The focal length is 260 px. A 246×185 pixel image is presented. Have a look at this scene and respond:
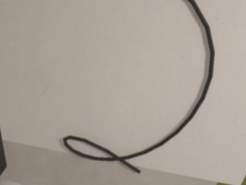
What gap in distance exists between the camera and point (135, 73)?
1.083 feet

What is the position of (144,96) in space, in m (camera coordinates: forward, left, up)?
(0.341, -0.028, -0.005)

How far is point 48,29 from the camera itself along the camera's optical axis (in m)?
0.312

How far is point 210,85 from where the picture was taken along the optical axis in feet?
1.094

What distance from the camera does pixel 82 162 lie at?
0.384m

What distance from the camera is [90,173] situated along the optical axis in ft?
1.284

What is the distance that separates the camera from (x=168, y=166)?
38.2cm

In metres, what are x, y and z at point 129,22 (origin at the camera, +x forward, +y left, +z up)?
(0.306, -0.008, 0.082)

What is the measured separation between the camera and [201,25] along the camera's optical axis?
0.305 meters

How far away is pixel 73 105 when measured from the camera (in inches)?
13.76

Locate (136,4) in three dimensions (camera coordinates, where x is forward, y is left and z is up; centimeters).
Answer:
(29.8, -1.6, 10.1)

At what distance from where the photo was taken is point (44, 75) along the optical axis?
1.098ft
